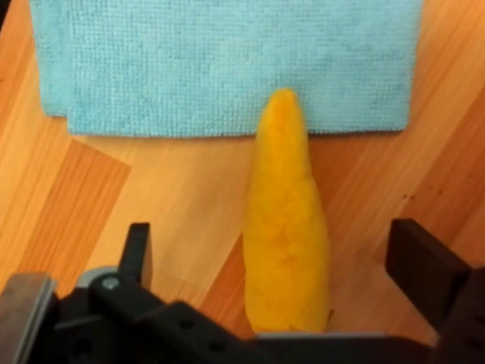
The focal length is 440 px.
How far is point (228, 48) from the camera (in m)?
0.181
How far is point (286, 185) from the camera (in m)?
0.172
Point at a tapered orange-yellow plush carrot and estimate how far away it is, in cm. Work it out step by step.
Position in the image: (286, 243)
Edge pixels: (246, 210), (322, 210)
Size in pixels = 322 - 246 = 76 px
True size ≈ 3.1 cm
Depth = focal length × true size / size in pixels = 440 × 3.1 / 76 = 17.9 cm
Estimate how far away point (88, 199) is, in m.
0.210
